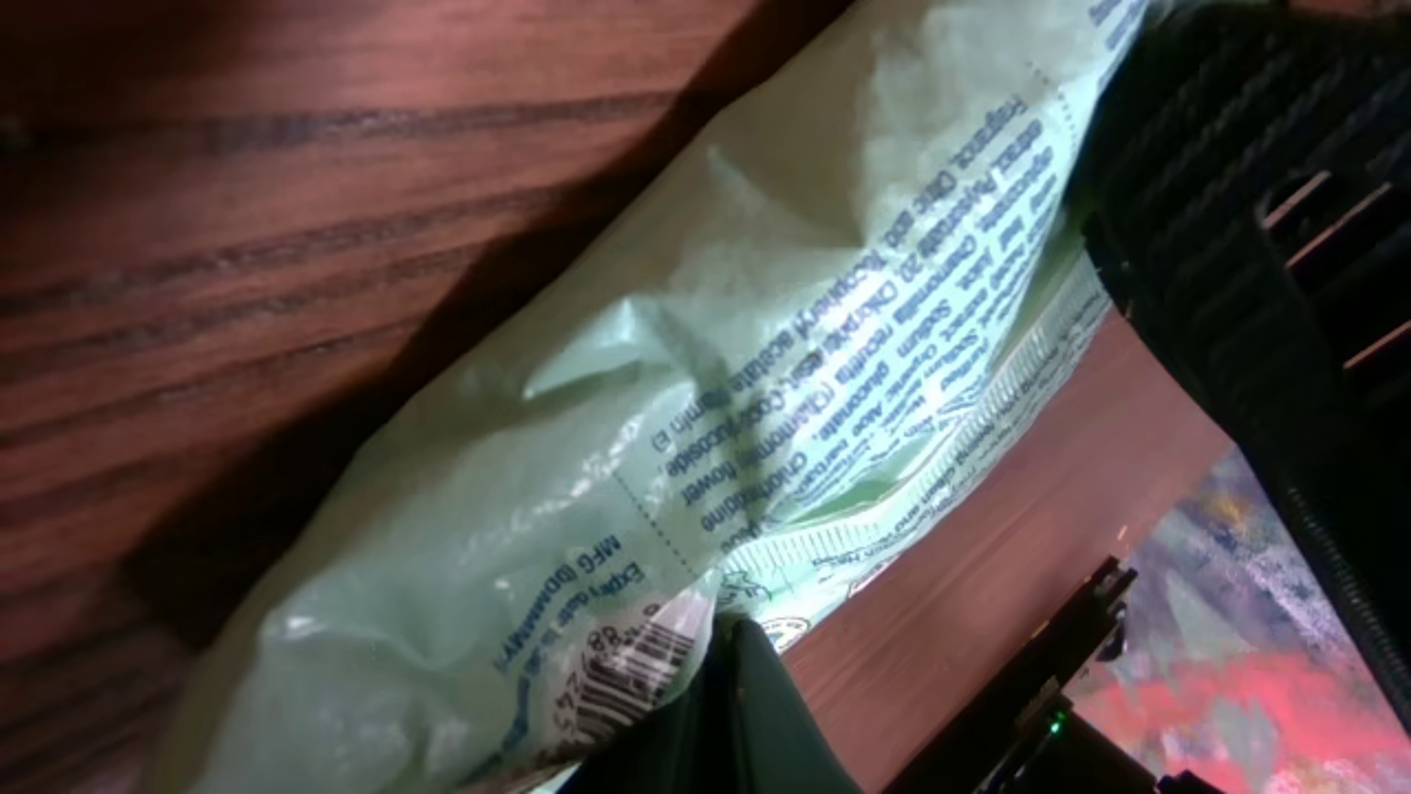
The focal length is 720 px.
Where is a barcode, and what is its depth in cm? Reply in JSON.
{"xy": [629, 673], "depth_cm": 6.5}
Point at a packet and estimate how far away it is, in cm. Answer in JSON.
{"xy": [713, 431], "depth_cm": 6.2}
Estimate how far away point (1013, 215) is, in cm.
6.1
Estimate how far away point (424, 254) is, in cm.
5.4
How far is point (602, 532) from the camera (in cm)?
6.0
